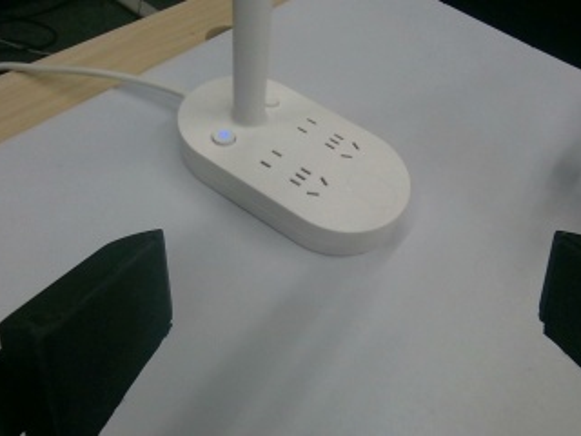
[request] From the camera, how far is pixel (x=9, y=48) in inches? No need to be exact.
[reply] 57
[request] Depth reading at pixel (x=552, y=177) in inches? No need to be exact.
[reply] 13
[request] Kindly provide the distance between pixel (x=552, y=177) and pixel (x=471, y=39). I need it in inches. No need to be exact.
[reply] 8
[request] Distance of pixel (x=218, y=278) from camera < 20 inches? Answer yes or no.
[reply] Yes
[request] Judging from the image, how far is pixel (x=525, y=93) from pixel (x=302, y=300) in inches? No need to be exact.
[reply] 13
